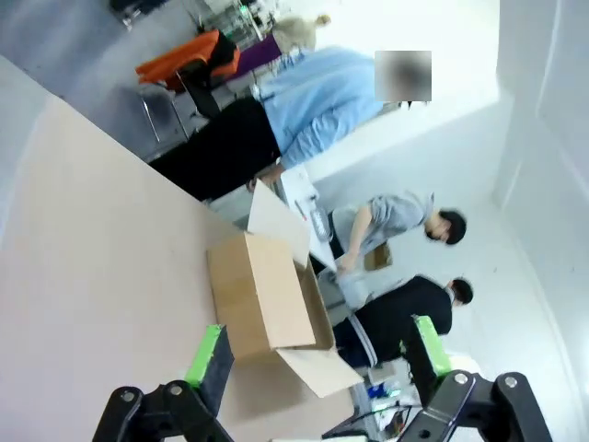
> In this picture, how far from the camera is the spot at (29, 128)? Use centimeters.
Depth: 35.4 centimeters.
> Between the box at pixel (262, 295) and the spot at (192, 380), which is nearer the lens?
It's the spot at (192, 380).
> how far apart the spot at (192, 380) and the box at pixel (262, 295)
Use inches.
They're about 20.5 inches apart.
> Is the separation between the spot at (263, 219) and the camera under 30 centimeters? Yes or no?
no
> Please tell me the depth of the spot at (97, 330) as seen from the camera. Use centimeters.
Approximately 36.1 centimeters.
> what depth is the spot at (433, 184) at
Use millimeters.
It's 2766 millimeters away.
